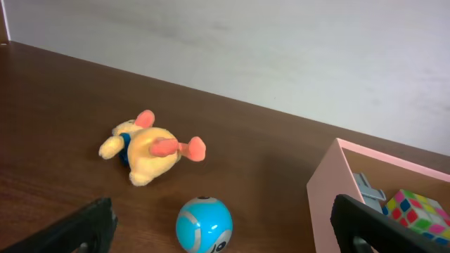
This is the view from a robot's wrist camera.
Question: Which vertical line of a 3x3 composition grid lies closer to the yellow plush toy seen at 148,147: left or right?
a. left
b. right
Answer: a. left

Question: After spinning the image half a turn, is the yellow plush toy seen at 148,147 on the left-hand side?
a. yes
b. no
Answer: b. no

